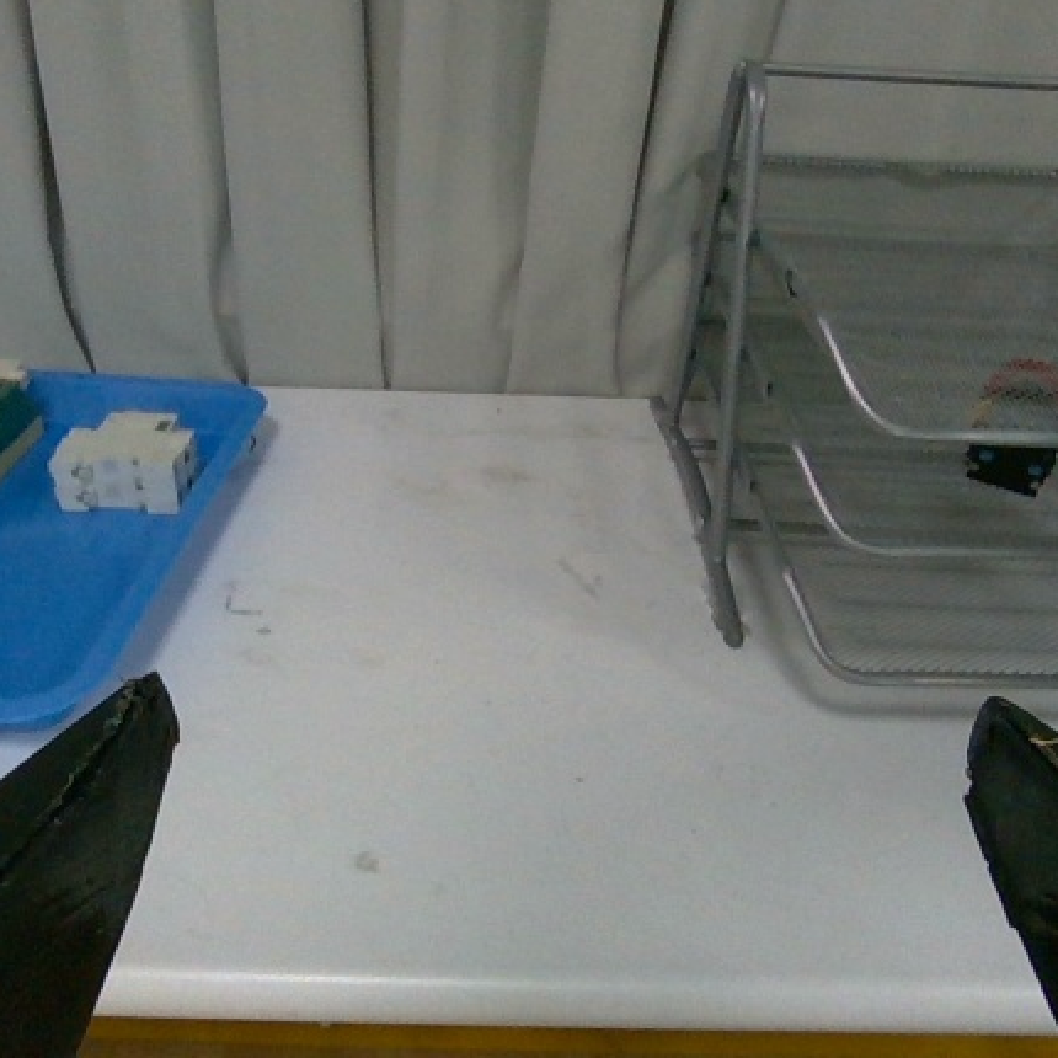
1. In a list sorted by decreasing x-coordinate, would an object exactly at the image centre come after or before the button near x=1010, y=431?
after
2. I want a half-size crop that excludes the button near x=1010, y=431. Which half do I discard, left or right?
right
